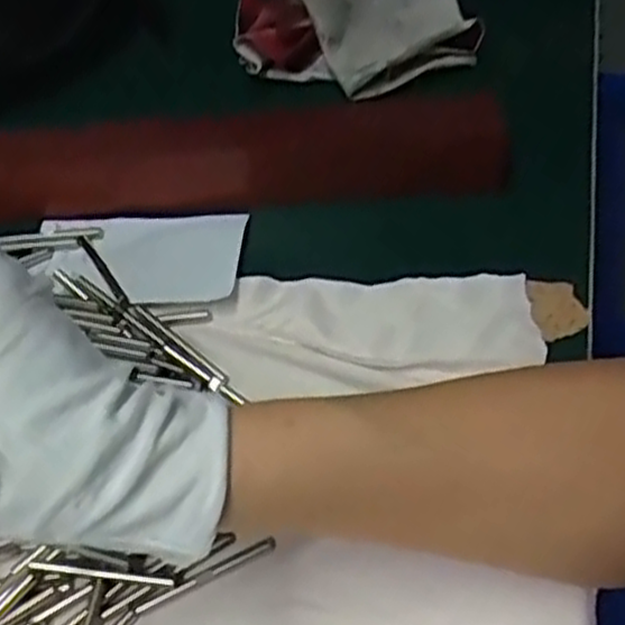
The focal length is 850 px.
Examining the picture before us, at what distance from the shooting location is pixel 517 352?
0.340m

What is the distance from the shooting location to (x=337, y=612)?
0.969ft

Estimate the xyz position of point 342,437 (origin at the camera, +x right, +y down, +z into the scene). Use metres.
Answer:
(0.009, 0.035, 0.241)

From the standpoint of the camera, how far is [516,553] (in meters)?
0.274

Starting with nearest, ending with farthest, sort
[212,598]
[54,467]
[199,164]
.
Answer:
1. [54,467]
2. [212,598]
3. [199,164]

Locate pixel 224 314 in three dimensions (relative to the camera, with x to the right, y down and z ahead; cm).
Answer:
(-3.8, 0.1, 36.5)

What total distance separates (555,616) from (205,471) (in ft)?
0.461

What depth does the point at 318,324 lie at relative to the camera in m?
0.362

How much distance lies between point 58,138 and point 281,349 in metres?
0.167

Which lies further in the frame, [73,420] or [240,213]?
[240,213]

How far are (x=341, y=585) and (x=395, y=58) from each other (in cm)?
24.9

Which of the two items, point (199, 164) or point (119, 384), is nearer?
point (119, 384)

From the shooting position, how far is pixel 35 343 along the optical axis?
0.215 m

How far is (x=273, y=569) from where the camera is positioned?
0.998 ft

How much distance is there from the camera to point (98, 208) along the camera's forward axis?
0.408 m

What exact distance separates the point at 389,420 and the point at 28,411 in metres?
0.103

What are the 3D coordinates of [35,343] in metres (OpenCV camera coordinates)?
(-0.071, 0.008, 0.215)

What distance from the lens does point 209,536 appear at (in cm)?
22.4

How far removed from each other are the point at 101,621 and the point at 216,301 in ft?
0.453

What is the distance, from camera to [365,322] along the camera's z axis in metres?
0.361

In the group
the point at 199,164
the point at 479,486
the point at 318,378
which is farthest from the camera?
the point at 199,164

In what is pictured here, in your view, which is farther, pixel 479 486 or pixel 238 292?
pixel 238 292

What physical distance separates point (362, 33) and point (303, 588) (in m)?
0.285
